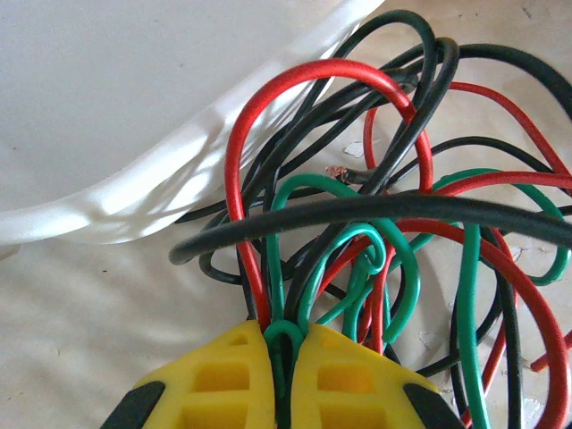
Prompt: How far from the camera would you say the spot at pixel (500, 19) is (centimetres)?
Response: Estimated at 16.5 cm.

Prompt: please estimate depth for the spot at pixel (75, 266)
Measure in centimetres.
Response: 12.7 cm, roughly.

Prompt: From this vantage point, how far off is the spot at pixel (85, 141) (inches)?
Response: Roughly 5.4 in from the viewpoint.

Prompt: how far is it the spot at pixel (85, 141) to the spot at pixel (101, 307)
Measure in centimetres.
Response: Around 6.5 cm.

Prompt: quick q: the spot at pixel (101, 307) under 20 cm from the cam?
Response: yes

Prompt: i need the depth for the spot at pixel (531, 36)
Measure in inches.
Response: 6.4 in from the camera.

